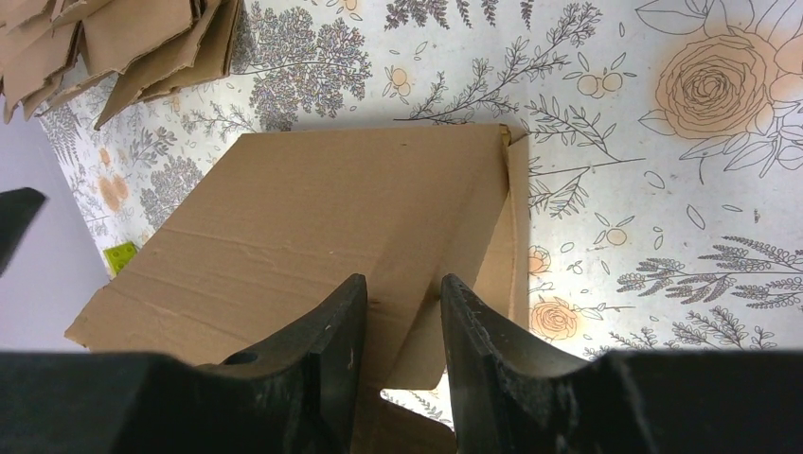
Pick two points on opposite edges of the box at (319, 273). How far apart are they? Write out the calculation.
Real span ≈ 23.6 cm
Opposite edges: (111, 282), (526, 266)
Span in pixels = √((526 − 111)² + (282 − 266)²) = 415 px
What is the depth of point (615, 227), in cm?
20.8
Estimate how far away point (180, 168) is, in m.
0.404
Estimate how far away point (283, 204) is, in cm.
21.6
